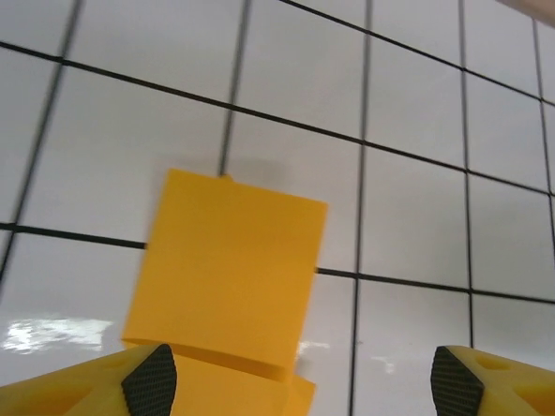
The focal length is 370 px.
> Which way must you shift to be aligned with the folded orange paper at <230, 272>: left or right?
Pretty sure it's left.
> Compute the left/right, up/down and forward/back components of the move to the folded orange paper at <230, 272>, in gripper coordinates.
Move 1.6 in left, 1.7 in down and 4.2 in forward.
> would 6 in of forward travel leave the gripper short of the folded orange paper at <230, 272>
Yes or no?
no
